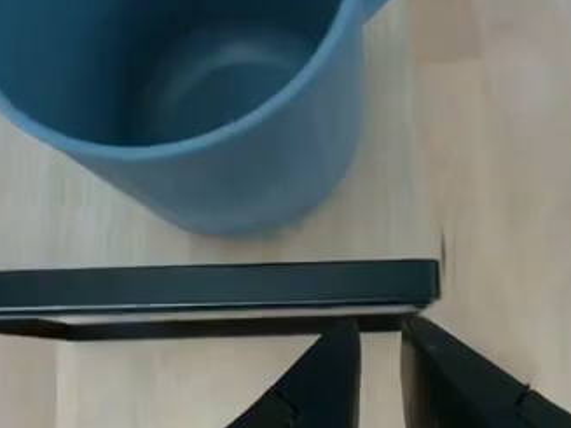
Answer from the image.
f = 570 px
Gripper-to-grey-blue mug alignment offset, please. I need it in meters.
0.065 metres left / 0.056 metres up
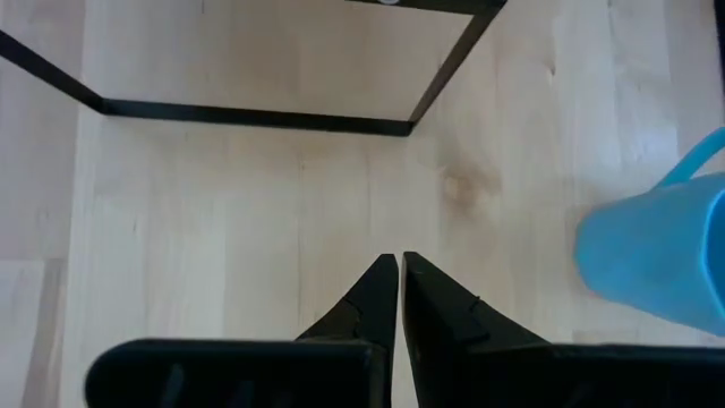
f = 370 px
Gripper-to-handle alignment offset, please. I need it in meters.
0.193 metres right / 0.014 metres up
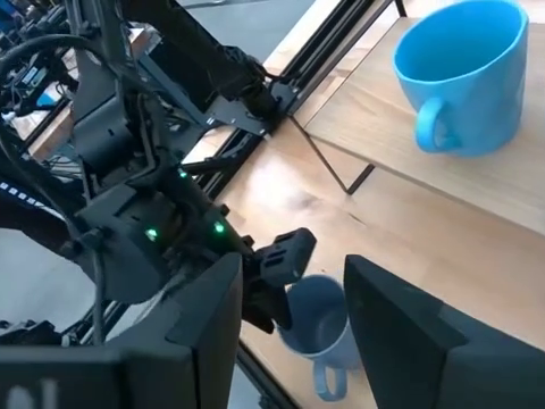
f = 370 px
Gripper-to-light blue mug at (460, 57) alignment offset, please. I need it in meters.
0.154 metres right / 0.062 metres up
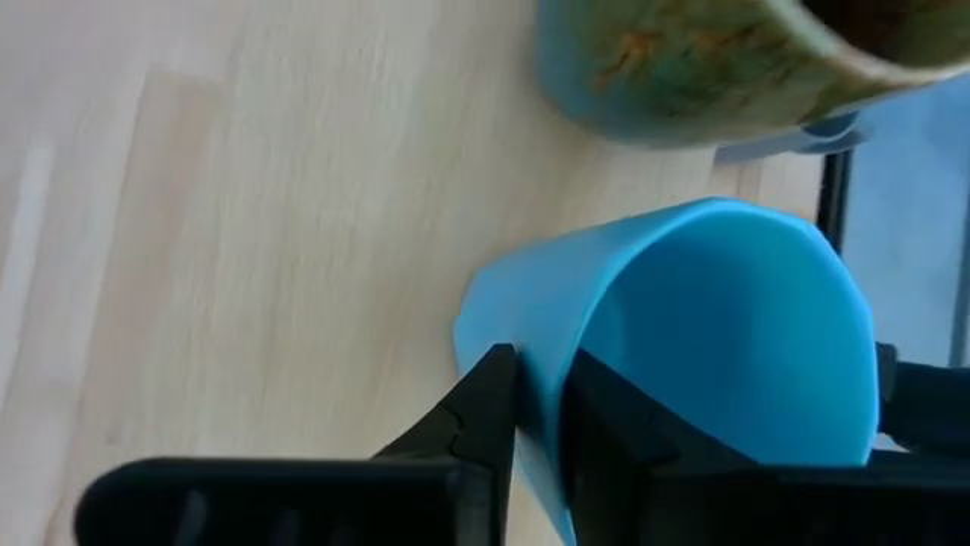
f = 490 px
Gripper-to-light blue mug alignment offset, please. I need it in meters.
0.052 metres right / 0.002 metres up
